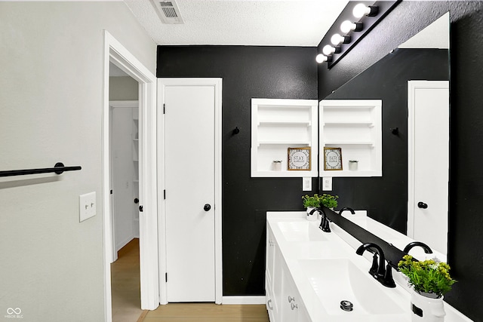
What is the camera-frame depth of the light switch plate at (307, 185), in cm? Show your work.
Edges: (307, 177), (307, 191)
True size parallel to the image plane ≈ 14.4 cm
Apparent size = 191 - 177 = 14 px
Focal length ≈ 240 px
Distance = focal length · true size / apparent size = 240 · 14.4 / 14 = 246.9 cm
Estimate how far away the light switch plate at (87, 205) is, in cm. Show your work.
Edges: (87, 193), (87, 219)
True size parallel to the image plane ≈ 13.8 cm
Apparent size = 219 - 193 = 26 px
Distance = focal length · true size / apparent size = 240 · 13.8 / 26 = 127.4 cm
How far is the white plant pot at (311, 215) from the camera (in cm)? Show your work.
Edges: (312, 207), (312, 221)
True size parallel to the image plane ≈ 12.8 cm
Apparent size = 221 - 207 = 14 px
Distance = focal length · true size / apparent size = 240 · 12.8 / 14 = 219.4 cm
